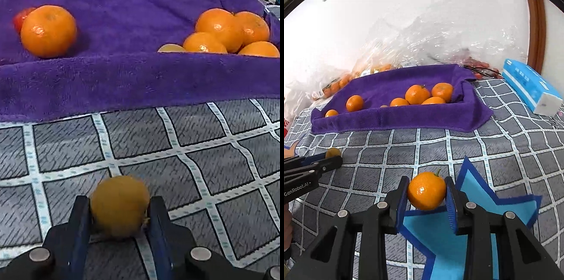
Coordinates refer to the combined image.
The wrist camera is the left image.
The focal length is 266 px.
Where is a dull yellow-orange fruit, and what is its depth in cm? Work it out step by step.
Position in the image: (119, 211)
Edges: (91, 209), (148, 204)
Apparent size = sqrt((148 - 91)^2 + (209 - 204)^2) = 57 px
True size ≈ 2.5 cm
Depth = focal length * true size / apparent size = 266 * 2.5 / 57 = 11.7 cm
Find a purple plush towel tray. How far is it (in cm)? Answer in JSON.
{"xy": [105, 91], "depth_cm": 15.4}
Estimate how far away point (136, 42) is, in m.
0.21
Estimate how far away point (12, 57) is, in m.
0.18
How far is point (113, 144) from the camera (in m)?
0.15
